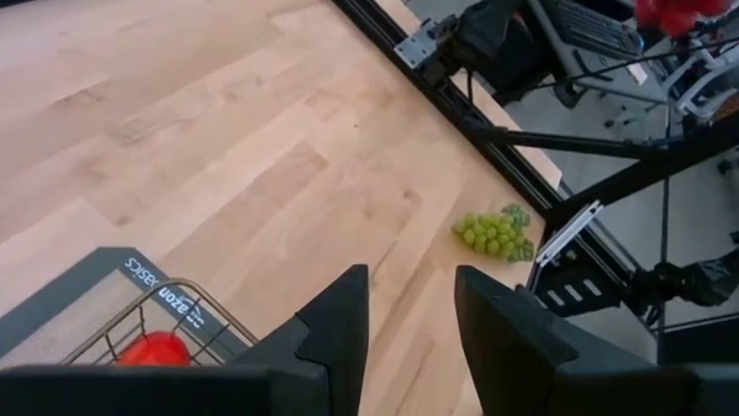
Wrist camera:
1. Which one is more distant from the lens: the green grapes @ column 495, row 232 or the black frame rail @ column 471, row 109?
The more distant is the black frame rail.
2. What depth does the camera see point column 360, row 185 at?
57.2 cm or so.
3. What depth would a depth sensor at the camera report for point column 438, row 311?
Close to 54.7 cm.
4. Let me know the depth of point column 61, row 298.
Approximately 34.1 cm.
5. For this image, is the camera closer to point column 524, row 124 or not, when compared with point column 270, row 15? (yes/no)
No
